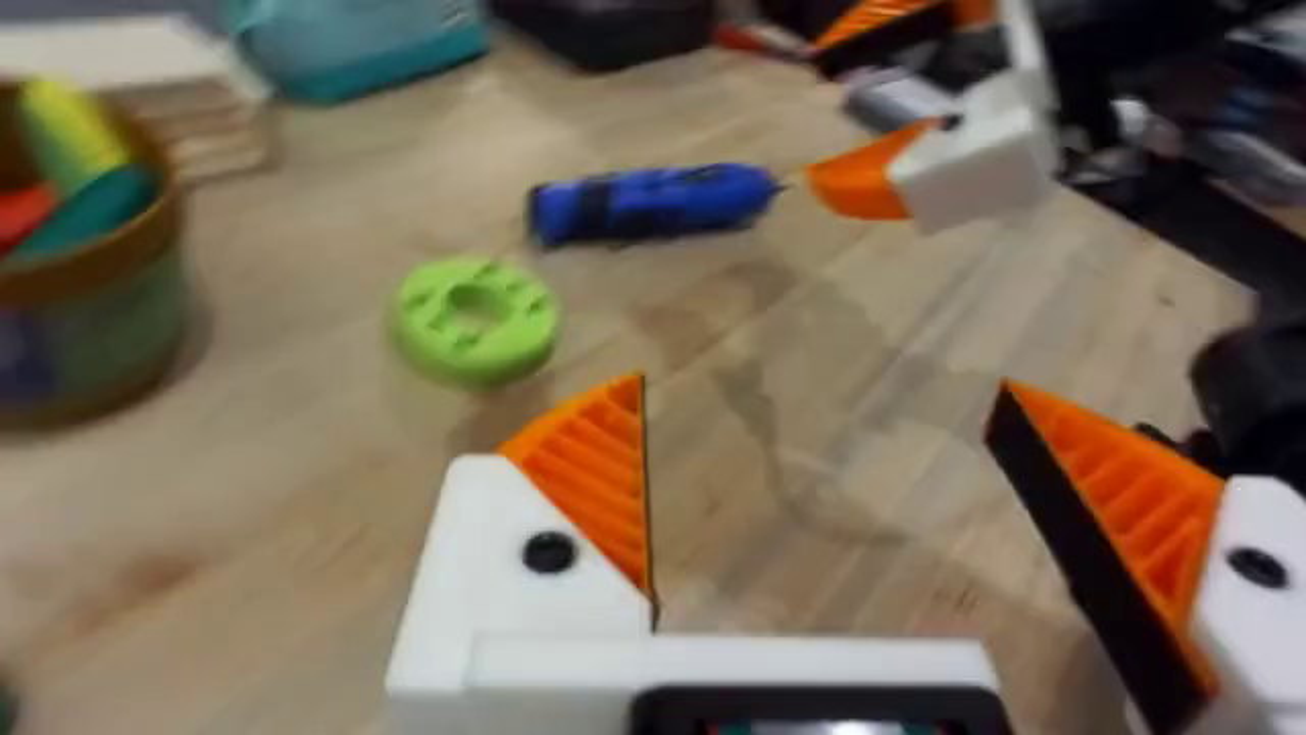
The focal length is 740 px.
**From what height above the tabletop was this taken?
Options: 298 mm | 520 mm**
298 mm

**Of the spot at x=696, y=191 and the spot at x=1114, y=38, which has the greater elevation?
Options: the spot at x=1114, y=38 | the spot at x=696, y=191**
the spot at x=1114, y=38

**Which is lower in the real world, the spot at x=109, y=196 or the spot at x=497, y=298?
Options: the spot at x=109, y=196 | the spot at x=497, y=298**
the spot at x=497, y=298

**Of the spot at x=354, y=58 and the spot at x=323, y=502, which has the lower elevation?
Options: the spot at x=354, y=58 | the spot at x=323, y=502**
the spot at x=323, y=502

